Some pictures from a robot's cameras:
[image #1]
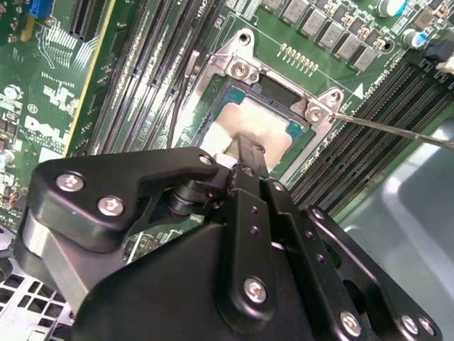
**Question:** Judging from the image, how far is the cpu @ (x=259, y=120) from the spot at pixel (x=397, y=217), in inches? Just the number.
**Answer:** 3.9

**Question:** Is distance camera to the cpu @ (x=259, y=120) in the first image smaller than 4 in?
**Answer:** no

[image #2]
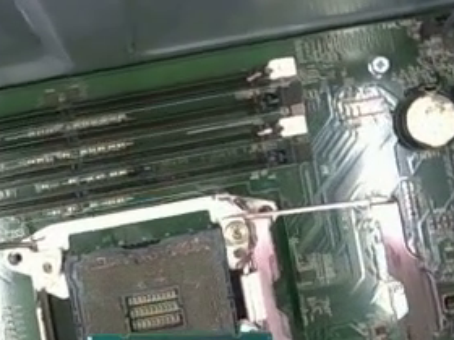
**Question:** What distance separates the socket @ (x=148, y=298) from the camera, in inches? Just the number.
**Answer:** 9.2

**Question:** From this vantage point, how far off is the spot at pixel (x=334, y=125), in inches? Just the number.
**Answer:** 9.8

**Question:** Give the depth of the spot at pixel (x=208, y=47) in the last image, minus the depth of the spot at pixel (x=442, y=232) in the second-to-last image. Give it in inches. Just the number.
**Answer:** 4.0

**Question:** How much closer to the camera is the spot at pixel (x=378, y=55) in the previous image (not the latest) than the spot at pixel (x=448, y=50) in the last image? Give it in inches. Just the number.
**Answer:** 4.5

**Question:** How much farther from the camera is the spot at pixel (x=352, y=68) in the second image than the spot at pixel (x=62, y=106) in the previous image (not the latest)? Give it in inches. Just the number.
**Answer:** 3.8

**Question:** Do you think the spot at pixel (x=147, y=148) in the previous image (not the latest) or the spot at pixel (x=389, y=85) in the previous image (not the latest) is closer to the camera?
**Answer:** spot at pixel (x=389, y=85) in the previous image (not the latest)

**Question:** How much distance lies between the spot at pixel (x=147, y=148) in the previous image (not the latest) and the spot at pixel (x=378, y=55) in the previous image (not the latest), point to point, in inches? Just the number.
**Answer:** 5.2

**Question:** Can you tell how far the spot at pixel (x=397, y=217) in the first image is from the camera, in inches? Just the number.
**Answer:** 6.3

